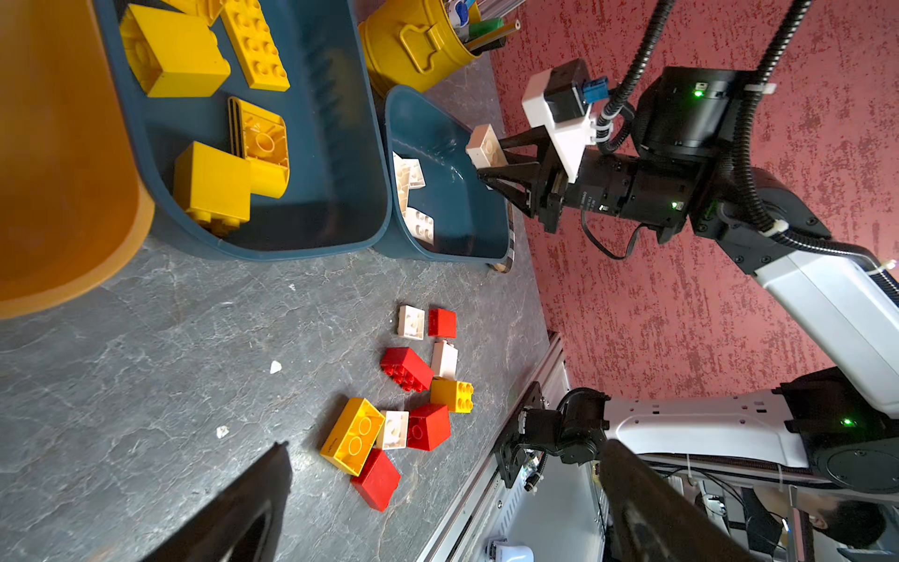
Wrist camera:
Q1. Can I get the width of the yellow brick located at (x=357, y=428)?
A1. 3.8 cm, roughly.

